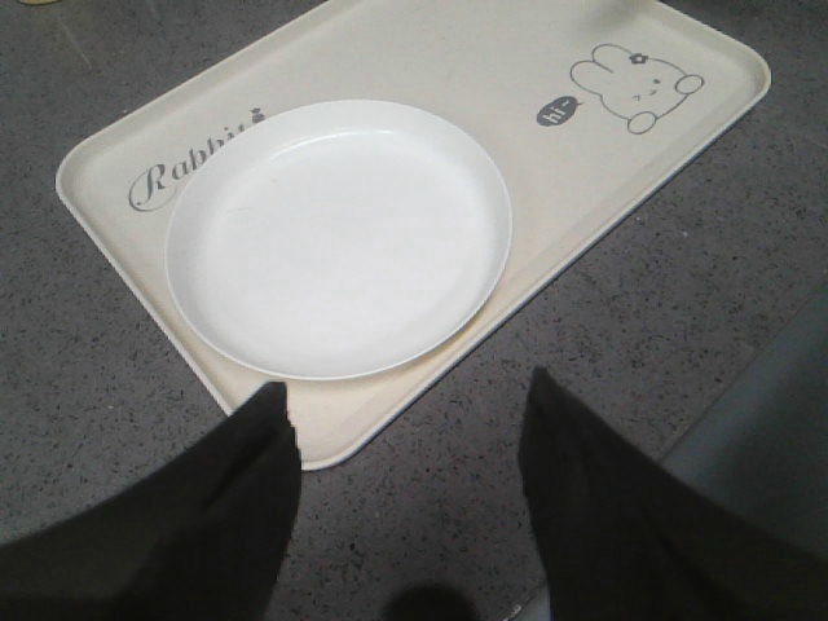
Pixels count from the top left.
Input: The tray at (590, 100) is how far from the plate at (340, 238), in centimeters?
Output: About 18.3 cm, straight-line.
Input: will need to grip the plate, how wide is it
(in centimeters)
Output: Close to 18.3 cm.
